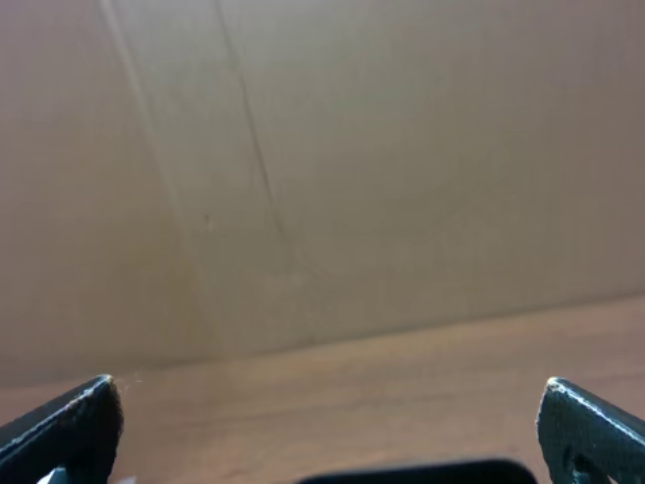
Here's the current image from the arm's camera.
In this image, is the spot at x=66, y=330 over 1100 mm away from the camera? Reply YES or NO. NO
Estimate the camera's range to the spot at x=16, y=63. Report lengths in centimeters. 62.5
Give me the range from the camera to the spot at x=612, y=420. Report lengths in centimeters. 7.2
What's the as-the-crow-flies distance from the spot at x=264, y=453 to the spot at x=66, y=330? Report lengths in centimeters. 48.6
